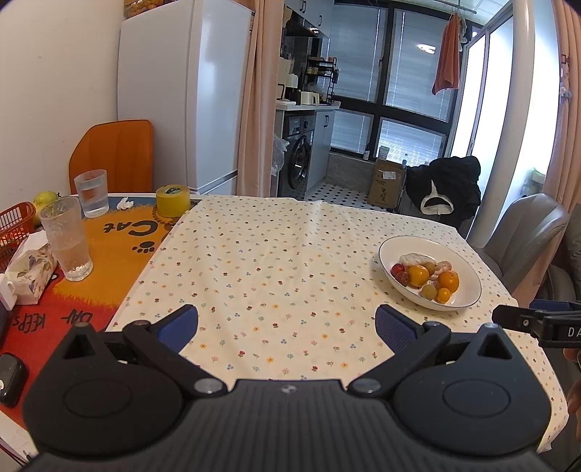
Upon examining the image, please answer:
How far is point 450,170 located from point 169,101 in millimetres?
1367

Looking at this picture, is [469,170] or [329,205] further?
[469,170]

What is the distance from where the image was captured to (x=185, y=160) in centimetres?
101.7

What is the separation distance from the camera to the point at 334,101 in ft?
8.728

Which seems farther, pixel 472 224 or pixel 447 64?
pixel 447 64

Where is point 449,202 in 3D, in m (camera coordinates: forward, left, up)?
(1.195, -0.819, 0.207)

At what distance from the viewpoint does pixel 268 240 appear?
516 mm

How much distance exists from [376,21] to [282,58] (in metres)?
1.630

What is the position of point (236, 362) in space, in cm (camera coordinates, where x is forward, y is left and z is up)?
(28.6, 6.0, -13.7)

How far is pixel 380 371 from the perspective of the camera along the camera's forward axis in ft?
0.211

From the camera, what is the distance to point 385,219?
66.4cm

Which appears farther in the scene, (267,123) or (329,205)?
(267,123)

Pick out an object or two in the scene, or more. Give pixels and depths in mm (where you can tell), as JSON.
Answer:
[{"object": "yellow-green fruit", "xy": [44, 199]}, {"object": "white plate", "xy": [468, 280], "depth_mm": 424}, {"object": "tissue pack", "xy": [29, 268]}, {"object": "yellow tape roll", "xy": [173, 200], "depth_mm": 547}, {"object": "red basket", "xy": [15, 225]}]

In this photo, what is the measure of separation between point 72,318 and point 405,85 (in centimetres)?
307.3

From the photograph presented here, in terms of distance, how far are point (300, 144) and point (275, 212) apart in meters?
1.472

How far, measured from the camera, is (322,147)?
8.537ft

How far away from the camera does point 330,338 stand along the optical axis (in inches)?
13.09

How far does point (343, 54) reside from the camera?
240.2 cm
